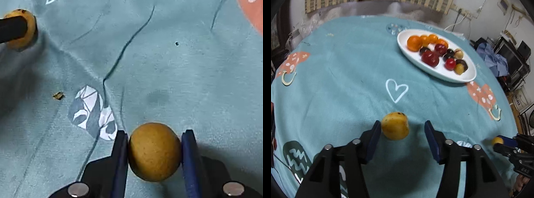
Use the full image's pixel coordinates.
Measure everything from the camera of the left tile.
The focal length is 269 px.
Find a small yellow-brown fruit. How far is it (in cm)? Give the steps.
Pixel: (155, 151)
Edges: (155, 122), (155, 182)
Span in the image = 182 - 122 = 60 px
True span ~ 2.7 cm
Depth = focal length * true span / span in the image = 269 * 2.7 / 60 = 12.1 cm
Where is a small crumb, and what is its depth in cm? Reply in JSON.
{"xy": [58, 96], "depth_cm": 20.4}
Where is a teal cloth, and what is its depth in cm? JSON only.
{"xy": [204, 48], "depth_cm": 19.2}
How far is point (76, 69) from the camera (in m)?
0.210
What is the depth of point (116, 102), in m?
0.188
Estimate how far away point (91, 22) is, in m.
0.233
